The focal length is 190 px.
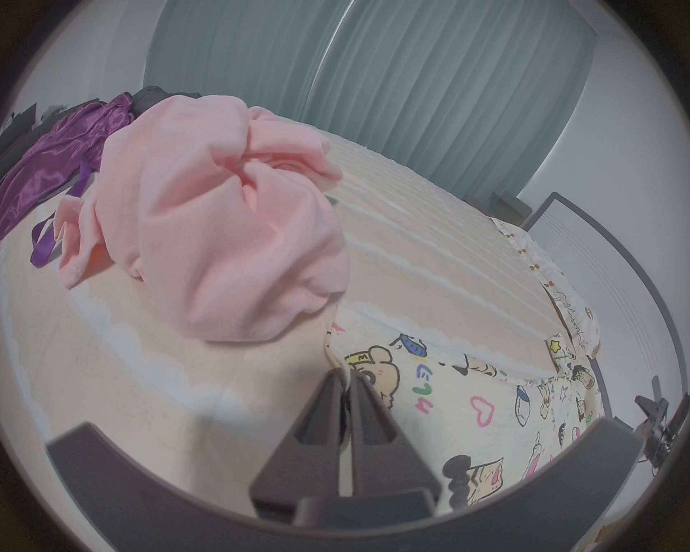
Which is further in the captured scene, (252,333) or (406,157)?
(406,157)

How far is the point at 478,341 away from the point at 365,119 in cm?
128.8

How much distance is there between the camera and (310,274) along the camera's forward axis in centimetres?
7.6

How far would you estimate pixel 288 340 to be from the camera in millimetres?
89

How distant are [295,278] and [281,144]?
9.5 centimetres

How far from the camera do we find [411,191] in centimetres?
44.2

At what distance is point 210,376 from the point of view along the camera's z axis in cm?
6.3

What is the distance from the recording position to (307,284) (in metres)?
0.078

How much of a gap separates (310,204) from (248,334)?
58mm

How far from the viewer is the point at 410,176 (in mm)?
647

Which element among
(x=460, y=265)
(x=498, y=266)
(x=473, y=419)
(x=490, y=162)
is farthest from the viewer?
(x=490, y=162)

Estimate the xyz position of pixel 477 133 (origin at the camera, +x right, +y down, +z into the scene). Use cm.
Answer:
(87.7, -93.6, 85.8)

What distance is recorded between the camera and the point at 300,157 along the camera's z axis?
114 mm

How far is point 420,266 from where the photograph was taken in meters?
0.186

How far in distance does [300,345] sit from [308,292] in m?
0.029

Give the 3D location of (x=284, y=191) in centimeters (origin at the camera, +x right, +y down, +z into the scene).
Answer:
(-2.4, -3.5, 7.0)

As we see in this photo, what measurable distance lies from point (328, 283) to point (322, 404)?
2.13 inches

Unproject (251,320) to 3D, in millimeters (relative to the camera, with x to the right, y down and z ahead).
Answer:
(-34, 16, 63)

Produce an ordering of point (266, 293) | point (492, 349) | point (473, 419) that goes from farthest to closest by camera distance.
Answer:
point (492, 349) > point (473, 419) > point (266, 293)

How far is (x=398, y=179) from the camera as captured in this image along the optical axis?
1.617 ft

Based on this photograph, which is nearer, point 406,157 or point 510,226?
point 510,226

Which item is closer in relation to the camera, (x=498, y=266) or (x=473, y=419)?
(x=473, y=419)

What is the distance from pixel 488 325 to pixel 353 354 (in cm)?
16.9
